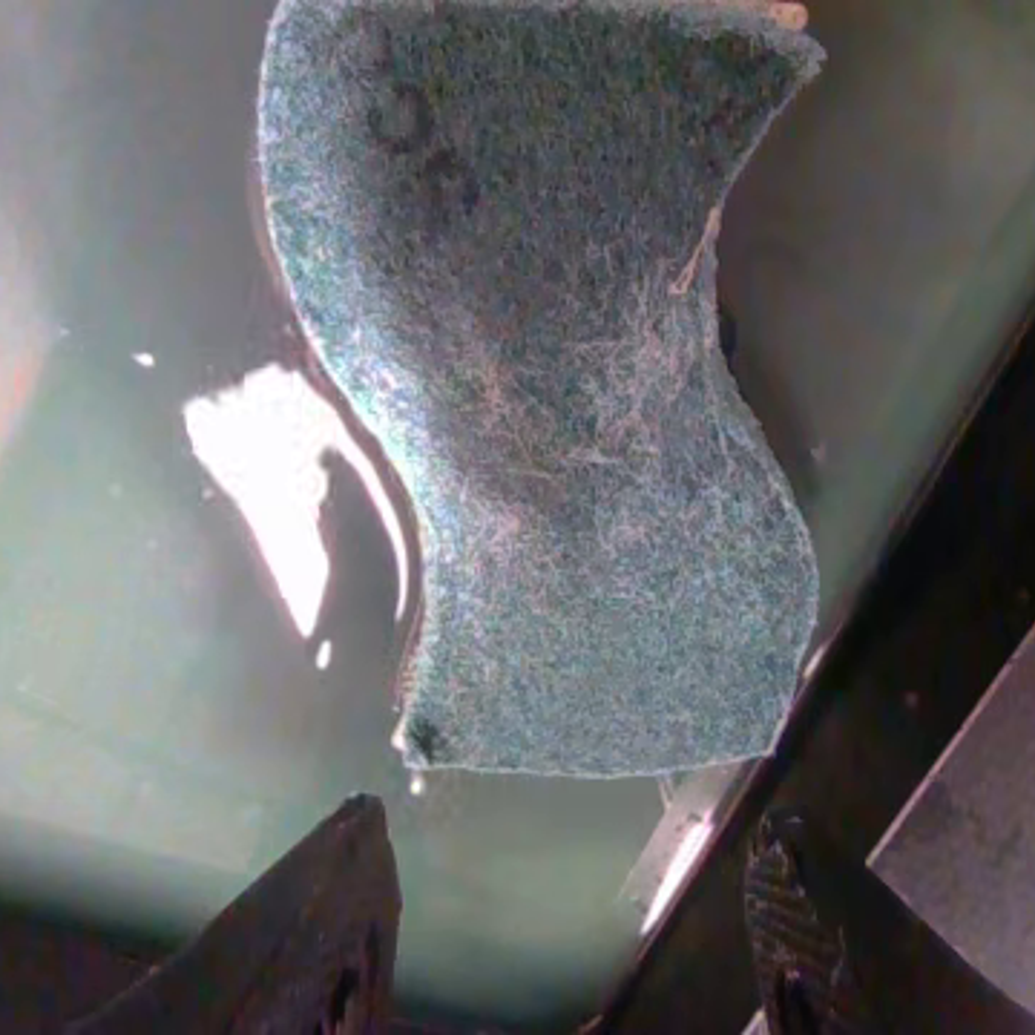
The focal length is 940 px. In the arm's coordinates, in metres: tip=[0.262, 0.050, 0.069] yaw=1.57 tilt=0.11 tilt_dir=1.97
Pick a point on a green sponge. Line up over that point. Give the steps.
Green sponge: at (539, 403)
Where the gripper would land: (531, 600)
Error right in the image ≈ 0.001 m
Error up in the image ≈ 0.032 m
Image right, in the arm's axes = (cos(yaw), sin(yaw)) = (cos(1.57), sin(1.57)) = (0.001, 1.000)
Image up, in the arm's axes = (-sin(yaw), cos(yaw)) = (-1.000, 0.001)
Move = error right * image right + error up * image up = 0.001 * (0.001, 1.000) + 0.032 * (-1.000, 0.001) = (-0.032, 0.001) m
New position = tip + move = (0.262, 0.050) + (-0.032, 0.001) = (0.230, 0.051) m
Distance to move = sqrt((-0.032)^2 + 0.001^2) = 0.032 m
Lined up before moving (within 0.02 m)? 0.032 >= 0.02, so no
